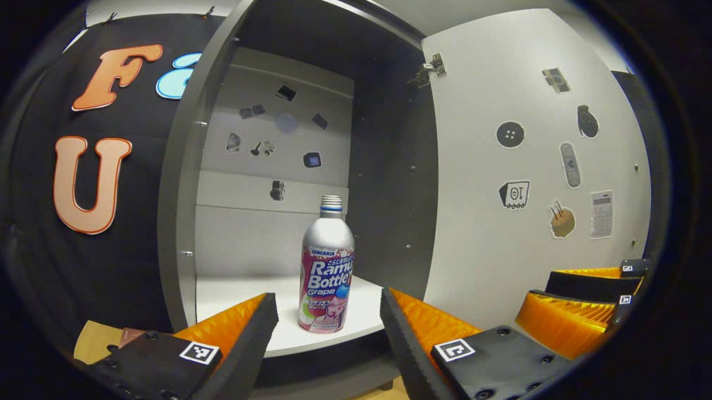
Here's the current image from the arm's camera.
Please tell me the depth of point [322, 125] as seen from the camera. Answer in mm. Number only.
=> 537
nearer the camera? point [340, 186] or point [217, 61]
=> point [217, 61]
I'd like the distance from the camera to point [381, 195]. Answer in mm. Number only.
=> 477
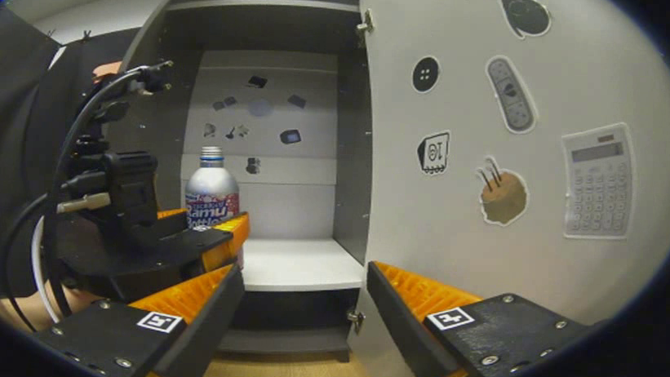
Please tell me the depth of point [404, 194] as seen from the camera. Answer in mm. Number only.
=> 261
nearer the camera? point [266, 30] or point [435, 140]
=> point [435, 140]
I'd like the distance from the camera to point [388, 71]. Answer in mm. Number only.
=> 279
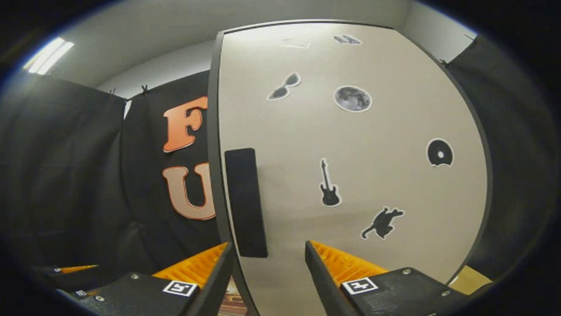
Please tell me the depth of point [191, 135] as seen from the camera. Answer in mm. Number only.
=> 847
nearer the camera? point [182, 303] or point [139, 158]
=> point [182, 303]
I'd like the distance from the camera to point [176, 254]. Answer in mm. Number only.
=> 729
